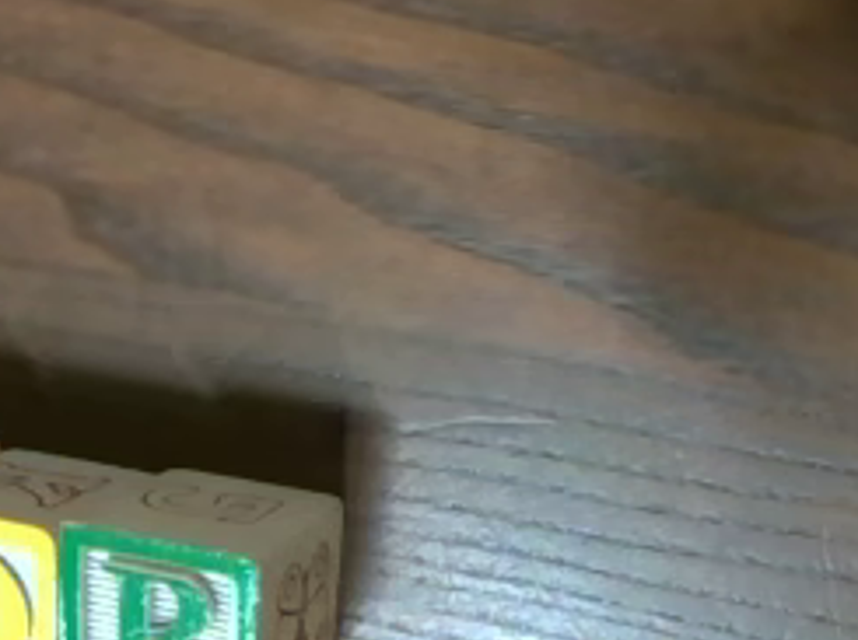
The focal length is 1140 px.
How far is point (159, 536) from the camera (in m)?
0.15
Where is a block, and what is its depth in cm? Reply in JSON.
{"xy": [201, 554], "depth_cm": 15.1}
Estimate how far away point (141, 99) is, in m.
0.17
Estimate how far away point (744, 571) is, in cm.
16.8
